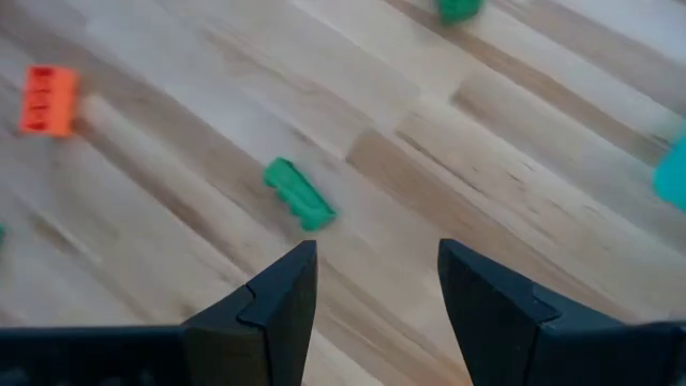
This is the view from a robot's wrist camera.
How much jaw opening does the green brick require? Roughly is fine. 26mm
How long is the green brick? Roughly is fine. 70mm
